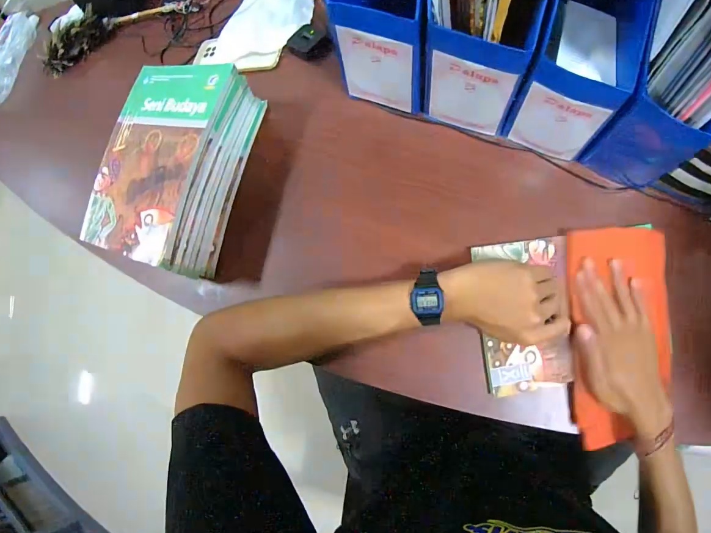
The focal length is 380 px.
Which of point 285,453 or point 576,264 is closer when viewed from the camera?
point 576,264

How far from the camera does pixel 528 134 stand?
1.306 feet

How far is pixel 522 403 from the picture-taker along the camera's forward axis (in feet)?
1.25

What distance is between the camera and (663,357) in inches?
13.18

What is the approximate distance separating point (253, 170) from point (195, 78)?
0.15 meters

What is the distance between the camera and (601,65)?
0.28m

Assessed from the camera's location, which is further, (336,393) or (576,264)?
(336,393)

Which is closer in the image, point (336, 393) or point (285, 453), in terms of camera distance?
point (336, 393)

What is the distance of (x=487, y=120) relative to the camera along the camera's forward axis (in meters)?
0.41

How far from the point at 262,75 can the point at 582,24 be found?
45.0cm

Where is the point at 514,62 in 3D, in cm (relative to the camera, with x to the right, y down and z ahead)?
(14.3, -19.6, 29.7)

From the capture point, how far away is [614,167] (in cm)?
38.3

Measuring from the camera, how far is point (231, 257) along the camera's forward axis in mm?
473

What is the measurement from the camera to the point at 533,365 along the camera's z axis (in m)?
0.38

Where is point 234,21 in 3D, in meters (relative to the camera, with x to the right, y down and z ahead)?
(-0.241, -0.411, 0.536)

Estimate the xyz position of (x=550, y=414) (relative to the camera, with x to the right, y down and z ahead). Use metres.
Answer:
(0.220, 0.182, 0.376)

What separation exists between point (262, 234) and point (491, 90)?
0.32 m

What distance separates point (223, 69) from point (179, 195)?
162mm

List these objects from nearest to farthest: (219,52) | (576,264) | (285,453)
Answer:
(576,264)
(219,52)
(285,453)

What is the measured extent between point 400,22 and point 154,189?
1.048ft

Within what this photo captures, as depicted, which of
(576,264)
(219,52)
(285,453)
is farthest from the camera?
(285,453)

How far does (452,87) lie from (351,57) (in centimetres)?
12.2

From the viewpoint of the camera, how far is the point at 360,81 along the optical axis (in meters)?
0.42
